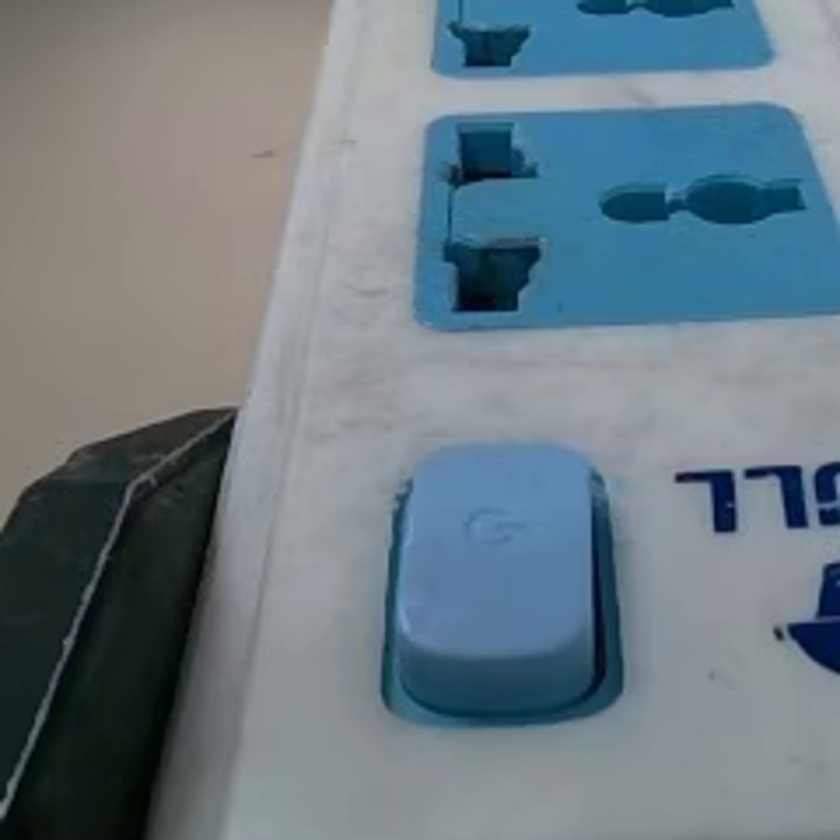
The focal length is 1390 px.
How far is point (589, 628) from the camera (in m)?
0.07
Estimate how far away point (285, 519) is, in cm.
7.7
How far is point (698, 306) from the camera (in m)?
0.09
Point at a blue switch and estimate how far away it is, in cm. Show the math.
Position in the image: (491, 579)
Endpoints: (390, 584), (610, 584)
Size in the image = 610 − 390 = 220 px
Actual size ≈ 1.1 cm
Depth = focal length × actual size / size in the image = 1390 × 1.1 / 220 = 7.0 cm
